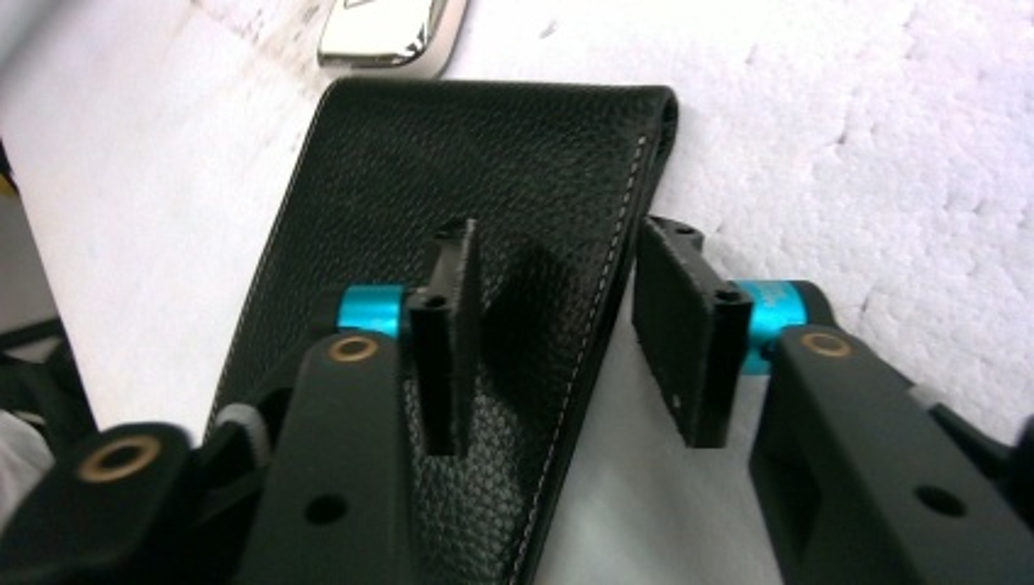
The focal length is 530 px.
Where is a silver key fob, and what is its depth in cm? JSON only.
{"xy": [388, 37], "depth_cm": 14.6}
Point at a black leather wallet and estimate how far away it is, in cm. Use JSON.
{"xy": [530, 157], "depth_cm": 11.1}
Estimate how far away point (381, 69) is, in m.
0.150
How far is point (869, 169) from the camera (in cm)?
9.7
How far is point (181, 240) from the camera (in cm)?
19.6
